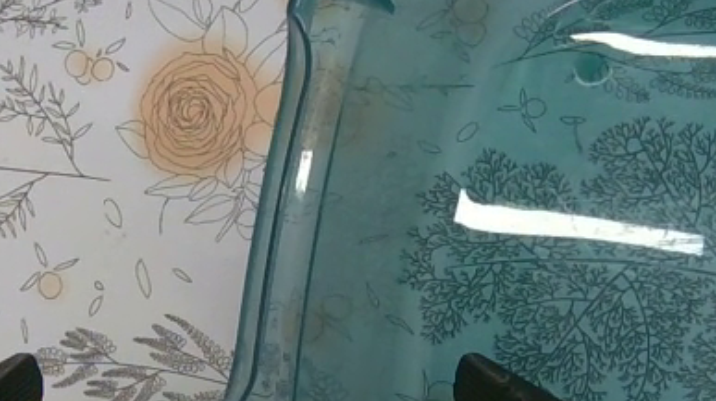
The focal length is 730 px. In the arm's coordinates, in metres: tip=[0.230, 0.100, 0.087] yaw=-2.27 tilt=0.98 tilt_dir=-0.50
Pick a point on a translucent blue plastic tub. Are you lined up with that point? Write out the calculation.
Translucent blue plastic tub: at (557, 150)
Going straight down, the gripper lands at: (245, 371)
Offset right in the picture ≈ 0.070 m
Offset up in the picture ≈ 0.060 m
Picture right, in the arm's axes = (cos(yaw), sin(yaw)) = (cos(-2.27), sin(-2.27)) = (-0.644, -0.765)
Picture up, in the arm's axes = (-sin(yaw), cos(yaw)) = (0.765, -0.644)
Move = offset right × picture right + offset up × picture up = 0.070 × (-0.644, -0.765) + 0.060 × (0.765, -0.644) = (0.001, -0.092) m
Target = tip + move = (0.230, 0.100) + (0.001, -0.092) = (0.231, 0.008) m
Length of the move = √(0.001² + (-0.092)²) = 0.092 m
Lined up (within 0.02 m)? 0.092 ≥ 0.02, so no
